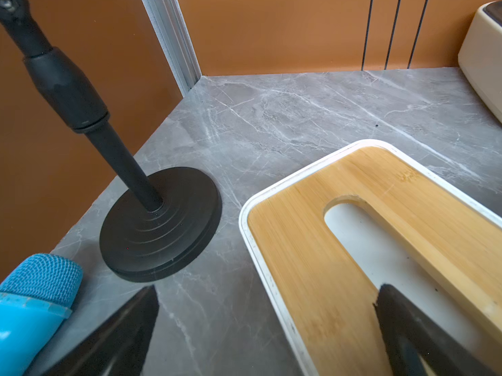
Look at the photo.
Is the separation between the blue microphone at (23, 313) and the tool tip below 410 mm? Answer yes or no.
yes
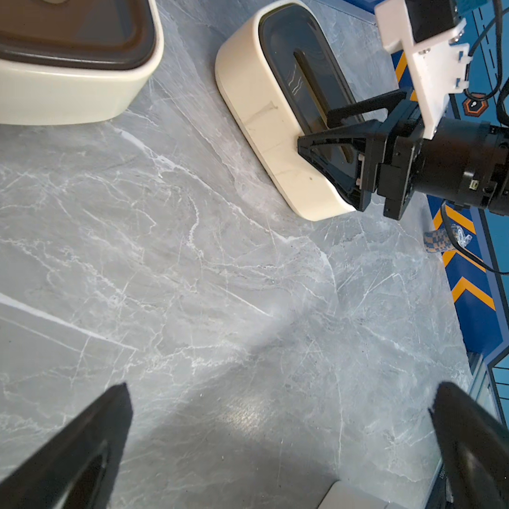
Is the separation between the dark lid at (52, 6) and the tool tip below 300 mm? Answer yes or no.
yes
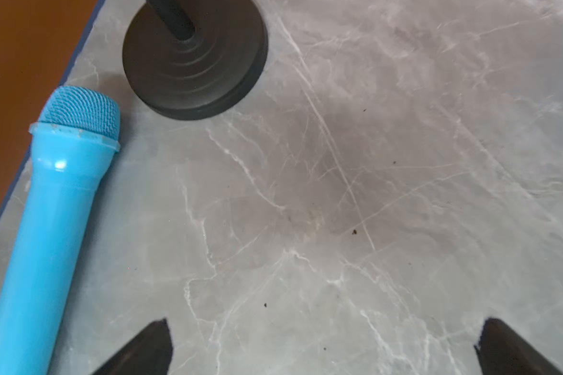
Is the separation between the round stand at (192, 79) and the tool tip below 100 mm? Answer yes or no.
no
